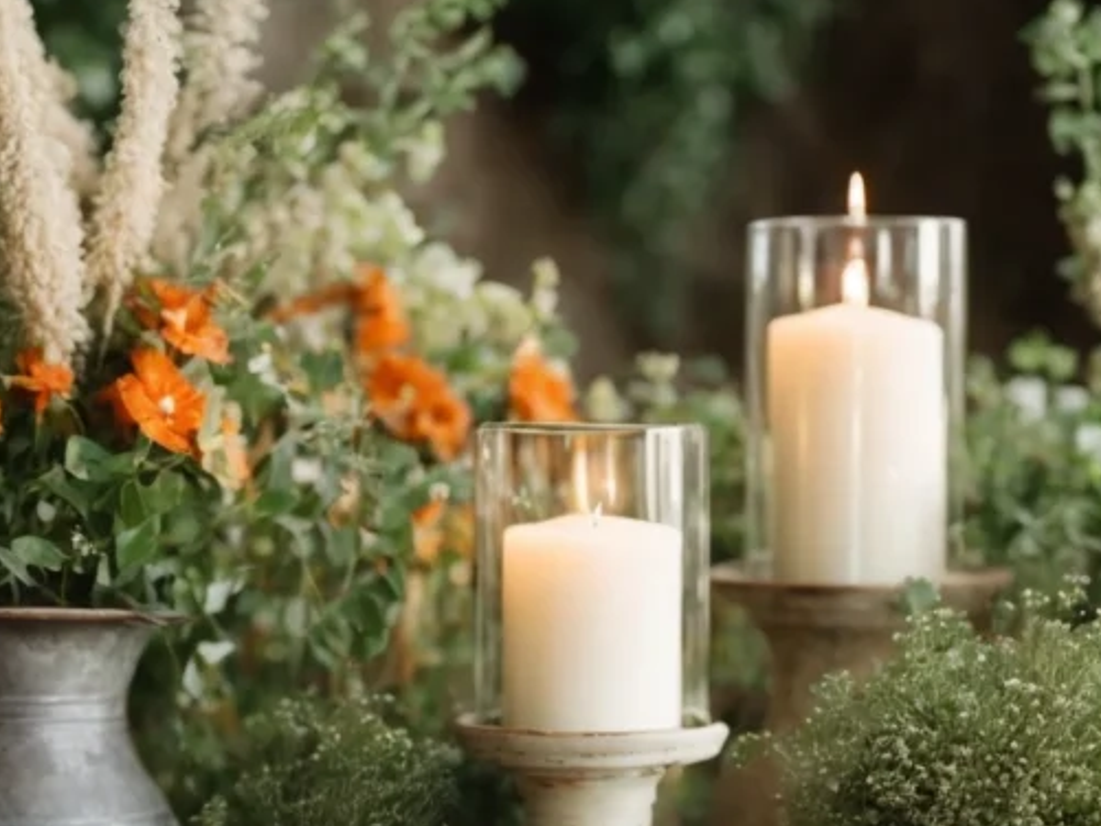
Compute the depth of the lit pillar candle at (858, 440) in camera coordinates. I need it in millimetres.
1430

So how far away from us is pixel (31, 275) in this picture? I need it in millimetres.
1316

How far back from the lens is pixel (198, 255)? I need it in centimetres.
141.8

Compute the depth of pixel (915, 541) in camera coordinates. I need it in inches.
56.7

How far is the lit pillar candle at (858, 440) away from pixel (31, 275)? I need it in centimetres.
32.2

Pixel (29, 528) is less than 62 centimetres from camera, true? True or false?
False

